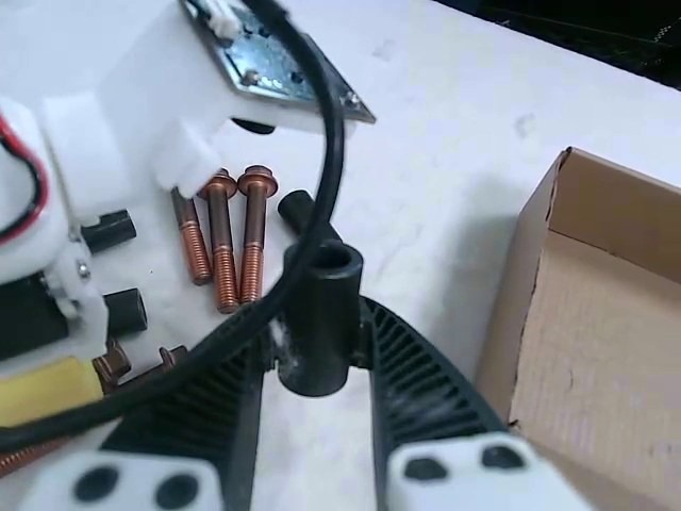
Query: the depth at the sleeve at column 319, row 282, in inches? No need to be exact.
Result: 5 inches
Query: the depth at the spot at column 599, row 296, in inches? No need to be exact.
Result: 10 inches
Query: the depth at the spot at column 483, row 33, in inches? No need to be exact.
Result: 16 inches
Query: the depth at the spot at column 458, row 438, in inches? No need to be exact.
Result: 3 inches
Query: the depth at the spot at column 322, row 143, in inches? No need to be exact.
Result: 12 inches
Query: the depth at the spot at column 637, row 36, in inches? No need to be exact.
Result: 25 inches
